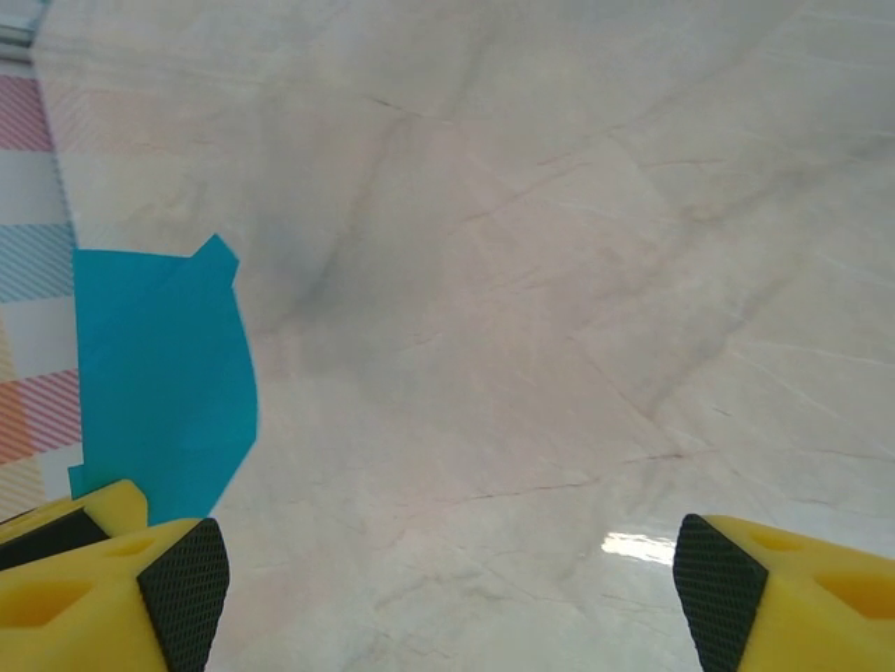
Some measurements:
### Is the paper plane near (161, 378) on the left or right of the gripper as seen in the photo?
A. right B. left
B

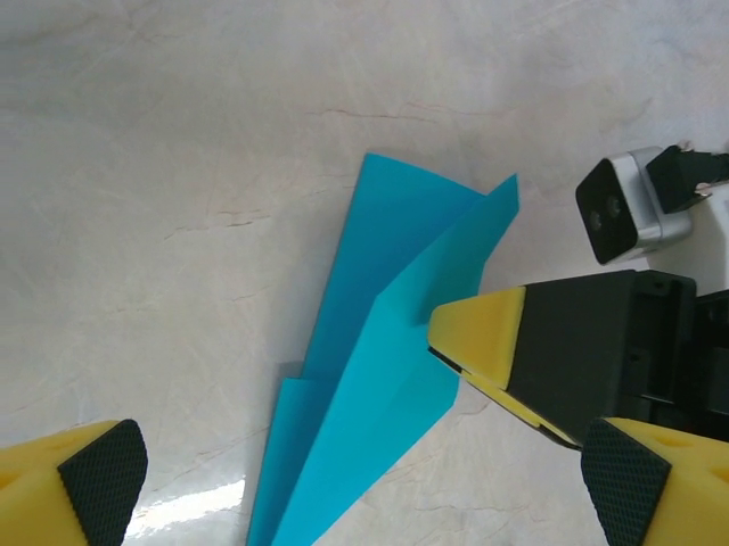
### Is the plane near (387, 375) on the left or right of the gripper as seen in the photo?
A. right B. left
A

